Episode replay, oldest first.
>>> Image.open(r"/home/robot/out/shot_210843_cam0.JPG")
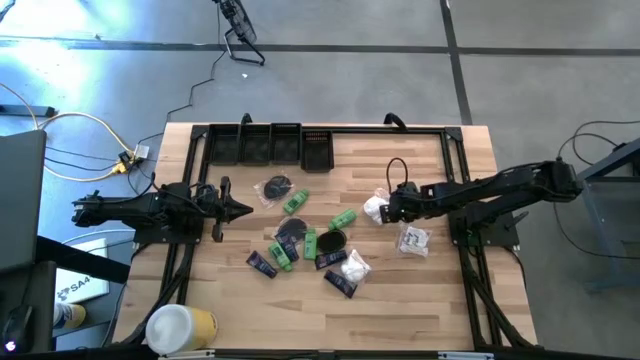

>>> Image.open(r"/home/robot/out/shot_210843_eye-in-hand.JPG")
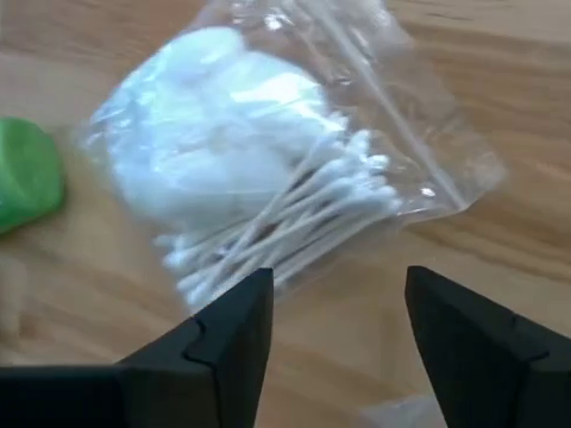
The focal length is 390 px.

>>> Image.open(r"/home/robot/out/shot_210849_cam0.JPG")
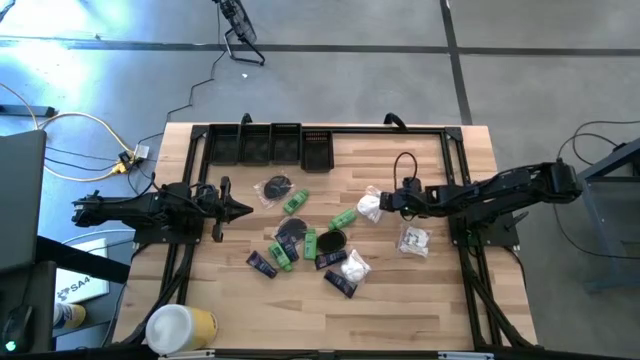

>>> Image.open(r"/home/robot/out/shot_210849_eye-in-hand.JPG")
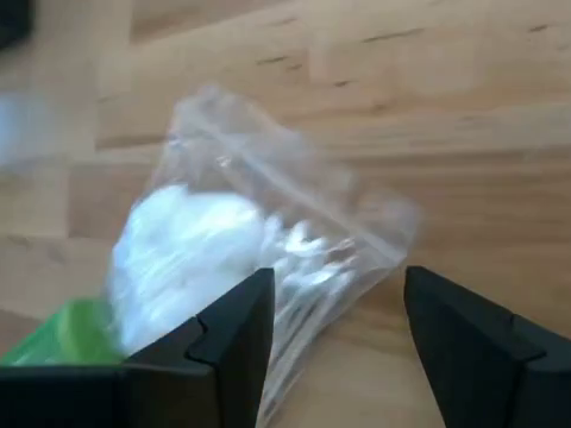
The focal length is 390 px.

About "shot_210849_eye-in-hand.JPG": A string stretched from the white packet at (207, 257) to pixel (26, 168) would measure 16.6 cm.
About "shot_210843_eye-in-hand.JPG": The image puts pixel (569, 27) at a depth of 10.3 cm.
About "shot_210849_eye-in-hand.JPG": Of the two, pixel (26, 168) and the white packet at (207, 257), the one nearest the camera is the white packet at (207, 257).
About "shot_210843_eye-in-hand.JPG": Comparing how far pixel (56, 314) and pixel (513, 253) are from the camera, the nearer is pixel (513, 253).
